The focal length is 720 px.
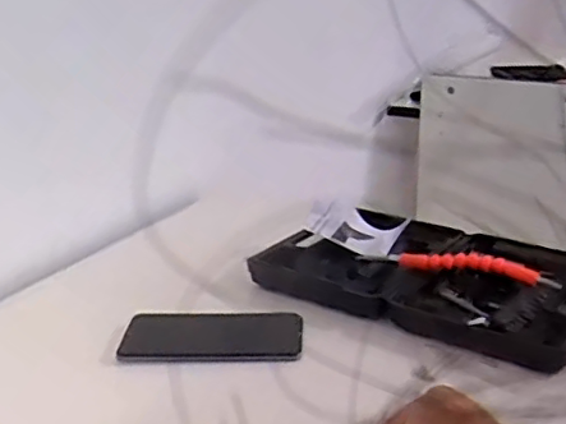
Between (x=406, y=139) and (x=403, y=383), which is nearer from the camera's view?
(x=403, y=383)

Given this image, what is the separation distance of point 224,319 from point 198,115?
798 millimetres

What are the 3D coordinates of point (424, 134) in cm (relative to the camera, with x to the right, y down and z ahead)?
(29.6, -16.1, 149.4)

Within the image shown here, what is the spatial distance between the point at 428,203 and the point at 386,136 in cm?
23.1

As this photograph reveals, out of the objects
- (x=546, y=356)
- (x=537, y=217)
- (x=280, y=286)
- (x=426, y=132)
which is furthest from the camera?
(x=537, y=217)

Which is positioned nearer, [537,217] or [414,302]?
[414,302]

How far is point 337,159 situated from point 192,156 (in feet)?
0.996

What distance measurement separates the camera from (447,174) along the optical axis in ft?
5.151

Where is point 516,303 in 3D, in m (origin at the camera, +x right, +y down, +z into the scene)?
(0.218, 0.085, 0.665)

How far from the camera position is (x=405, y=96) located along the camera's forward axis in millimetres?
1576

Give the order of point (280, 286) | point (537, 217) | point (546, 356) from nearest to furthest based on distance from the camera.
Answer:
point (546, 356), point (280, 286), point (537, 217)

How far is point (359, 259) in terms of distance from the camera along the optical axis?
75.6 cm

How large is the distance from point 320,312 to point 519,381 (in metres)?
0.203

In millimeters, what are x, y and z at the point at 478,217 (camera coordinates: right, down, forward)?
(458, 13, 1675)

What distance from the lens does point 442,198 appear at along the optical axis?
5.387 feet

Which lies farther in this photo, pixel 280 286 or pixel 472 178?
pixel 472 178

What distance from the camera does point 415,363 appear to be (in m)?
0.617

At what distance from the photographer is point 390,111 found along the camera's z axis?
1.589m

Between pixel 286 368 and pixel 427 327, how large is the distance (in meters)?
0.140

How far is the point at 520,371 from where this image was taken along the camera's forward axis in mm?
598

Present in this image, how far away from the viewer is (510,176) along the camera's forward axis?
1578 mm

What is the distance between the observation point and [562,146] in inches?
59.77

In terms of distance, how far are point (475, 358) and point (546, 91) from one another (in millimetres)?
915
